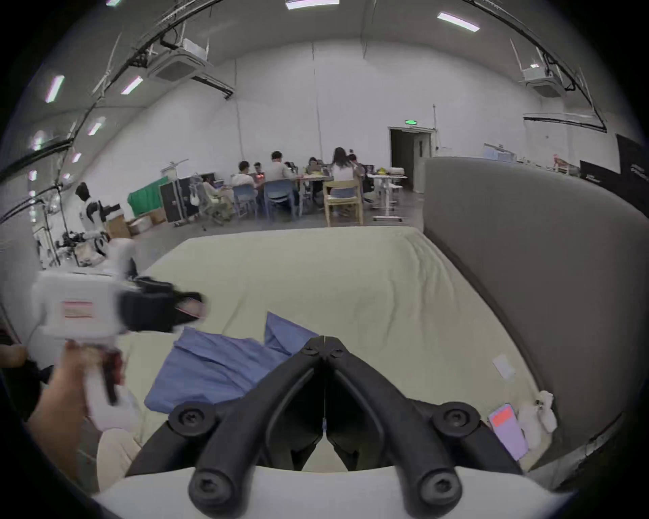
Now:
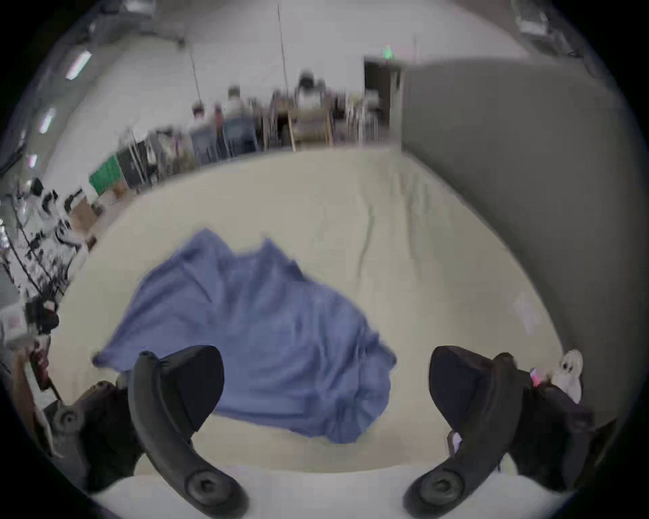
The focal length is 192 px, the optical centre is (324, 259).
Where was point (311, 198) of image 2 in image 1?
[348, 279]
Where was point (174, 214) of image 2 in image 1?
[226, 270]
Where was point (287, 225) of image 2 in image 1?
[330, 302]
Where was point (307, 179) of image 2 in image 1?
[343, 259]
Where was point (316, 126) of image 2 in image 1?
[348, 193]
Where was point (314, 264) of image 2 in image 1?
[351, 336]
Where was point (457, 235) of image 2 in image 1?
[459, 315]
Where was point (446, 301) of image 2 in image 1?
[442, 365]
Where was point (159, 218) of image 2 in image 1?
[210, 269]
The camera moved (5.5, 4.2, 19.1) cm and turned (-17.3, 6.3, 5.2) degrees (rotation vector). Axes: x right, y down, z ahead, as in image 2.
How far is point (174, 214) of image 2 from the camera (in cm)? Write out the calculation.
Same point in image 1: (226, 270)
Lens distortion: too large to triangulate
Depth ≈ 73.7 cm
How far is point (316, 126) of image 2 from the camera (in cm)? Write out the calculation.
Same point in image 1: (348, 193)
Lens distortion: too large to triangulate
Depth ≈ 217.5 cm
